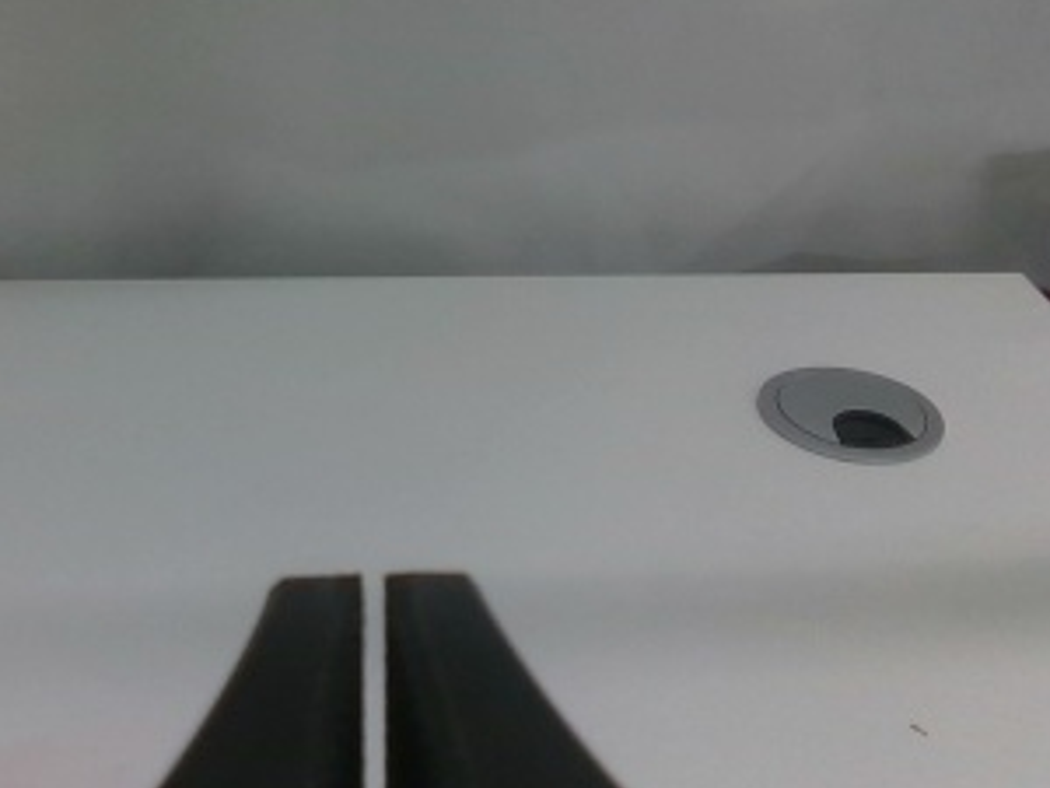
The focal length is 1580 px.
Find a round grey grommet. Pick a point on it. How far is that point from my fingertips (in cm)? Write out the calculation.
Where the fingertips would meet: at (410, 688), depth ≈ 11.9 cm
Round grey grommet: at (838, 411), depth ≈ 51.6 cm
Forward = object depth - fingertip depth = 51.6 - 11.9 = 39.7 cm
Right of the fingertips ≈ 16.1 cm
Down from the fingertips ≈ 1.6 cm
Straight-line distance = √(forward² + right² + down²) = √(39.7² + 16.1² + 1.6²) = 42.9 cm
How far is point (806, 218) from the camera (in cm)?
65.2
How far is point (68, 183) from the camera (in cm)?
59.5
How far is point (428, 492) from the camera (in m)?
0.471
